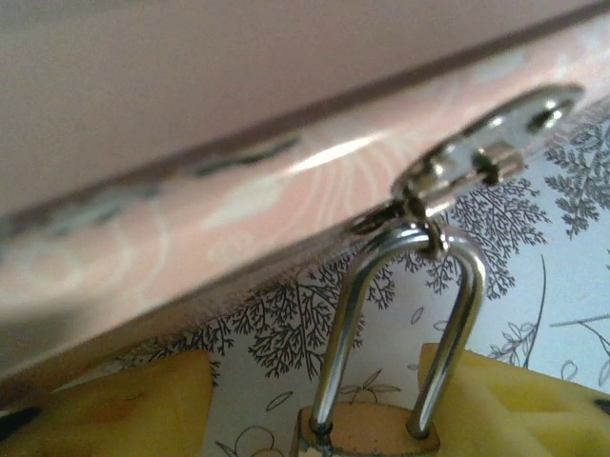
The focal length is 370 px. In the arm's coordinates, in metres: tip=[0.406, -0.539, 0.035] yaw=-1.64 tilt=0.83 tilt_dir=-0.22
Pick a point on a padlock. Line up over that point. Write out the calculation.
Padlock: pixel (366, 433)
Spot straight below the gripper: (315, 364)
Gap right in the picture ≈ 0.010 m
Gap up in the picture ≈ -0.015 m
Picture right, in the arm's axes = (cos(yaw), sin(yaw)) = (cos(-1.64), sin(-1.64)) = (-0.069, -0.998)
Picture up, in the arm's axes = (-sin(yaw), cos(yaw)) = (0.998, -0.069)
Move = gap right × picture right + gap up × picture up = 0.010 × (-0.069, -0.998) + (-0.015) × (0.998, -0.069) = (-0.016, -0.009) m
Target = tip + move = (0.406, -0.539) + (-0.016, -0.009) = (0.390, -0.548) m
Length of the move = √((-0.016)² + (-0.009)²) = 0.018 m
Lined up to begin with (within 0.02 m)? 0.018 < 0.02, so yes
